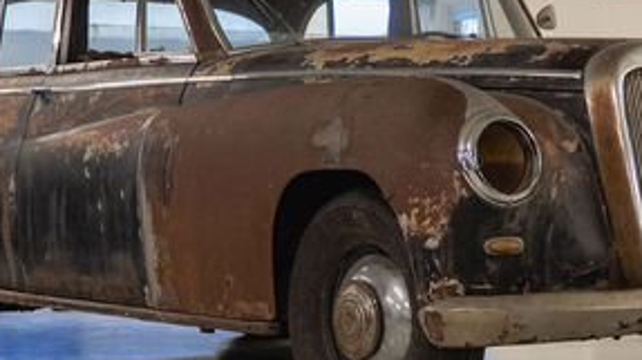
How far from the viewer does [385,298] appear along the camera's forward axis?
5.00 m

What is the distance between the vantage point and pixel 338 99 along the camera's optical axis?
5.13m

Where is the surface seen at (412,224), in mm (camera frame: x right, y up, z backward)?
(248, -121, -4751)

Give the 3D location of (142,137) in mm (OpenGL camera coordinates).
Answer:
(-602, 143, -5958)

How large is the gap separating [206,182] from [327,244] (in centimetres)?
60

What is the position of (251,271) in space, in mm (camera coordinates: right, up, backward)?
(-214, -283, -5441)

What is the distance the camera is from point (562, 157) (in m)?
4.88

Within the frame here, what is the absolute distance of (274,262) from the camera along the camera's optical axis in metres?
5.42

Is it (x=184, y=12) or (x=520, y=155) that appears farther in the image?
(x=184, y=12)

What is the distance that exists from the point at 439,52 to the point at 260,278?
0.88 meters

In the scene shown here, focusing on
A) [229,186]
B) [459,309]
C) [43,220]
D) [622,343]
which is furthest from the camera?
[622,343]

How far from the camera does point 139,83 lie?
6159 millimetres

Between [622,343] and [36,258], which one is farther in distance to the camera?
[622,343]

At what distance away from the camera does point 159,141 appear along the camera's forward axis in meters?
5.86

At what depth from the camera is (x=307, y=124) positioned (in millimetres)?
5189

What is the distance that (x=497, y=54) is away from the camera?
17.2 ft

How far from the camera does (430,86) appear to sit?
4.88 metres

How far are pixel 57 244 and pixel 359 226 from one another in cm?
170

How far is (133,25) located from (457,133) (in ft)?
6.48

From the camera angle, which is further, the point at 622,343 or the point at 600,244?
the point at 622,343

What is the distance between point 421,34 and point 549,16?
3.02 ft

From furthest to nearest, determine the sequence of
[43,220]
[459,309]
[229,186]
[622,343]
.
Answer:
[622,343] → [43,220] → [229,186] → [459,309]

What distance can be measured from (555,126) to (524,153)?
0.15 meters
